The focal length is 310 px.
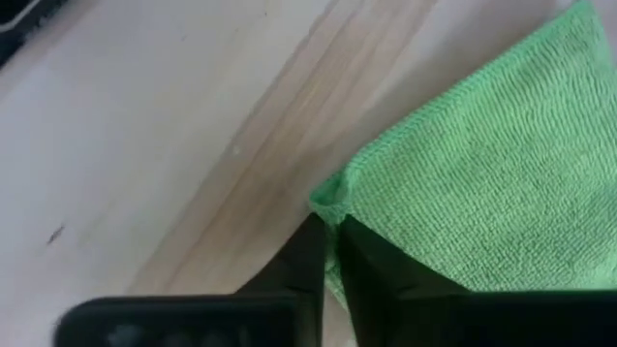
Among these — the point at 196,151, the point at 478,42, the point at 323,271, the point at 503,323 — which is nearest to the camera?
the point at 503,323

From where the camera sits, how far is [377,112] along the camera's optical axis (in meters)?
0.10

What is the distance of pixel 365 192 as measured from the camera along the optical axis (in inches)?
4.05

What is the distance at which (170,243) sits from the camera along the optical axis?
87 millimetres

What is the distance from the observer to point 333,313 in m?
0.10

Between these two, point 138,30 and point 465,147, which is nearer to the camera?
point 138,30

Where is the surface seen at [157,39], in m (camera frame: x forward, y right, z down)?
(0.087, -0.042, -0.037)

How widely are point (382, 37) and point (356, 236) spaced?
0.06 m

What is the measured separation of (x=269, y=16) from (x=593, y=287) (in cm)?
14.5

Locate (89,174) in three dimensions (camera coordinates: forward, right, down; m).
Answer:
(0.083, -0.058, 0.000)

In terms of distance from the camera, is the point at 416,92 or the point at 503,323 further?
the point at 416,92

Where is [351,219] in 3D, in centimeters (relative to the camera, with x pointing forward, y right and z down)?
(9.8, 1.3, 1.4)

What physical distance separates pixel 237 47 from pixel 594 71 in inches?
4.99

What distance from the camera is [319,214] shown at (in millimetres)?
99

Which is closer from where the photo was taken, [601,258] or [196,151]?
[196,151]

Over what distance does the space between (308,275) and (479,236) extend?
0.246ft

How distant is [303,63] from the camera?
0.314 feet

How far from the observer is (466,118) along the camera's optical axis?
109mm

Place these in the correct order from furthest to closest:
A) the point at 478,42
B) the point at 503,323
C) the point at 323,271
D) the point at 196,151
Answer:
the point at 478,42
the point at 196,151
the point at 323,271
the point at 503,323

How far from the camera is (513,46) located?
0.11m

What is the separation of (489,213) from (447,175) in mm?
21

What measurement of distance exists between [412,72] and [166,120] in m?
0.08

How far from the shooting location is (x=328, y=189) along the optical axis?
0.330 ft
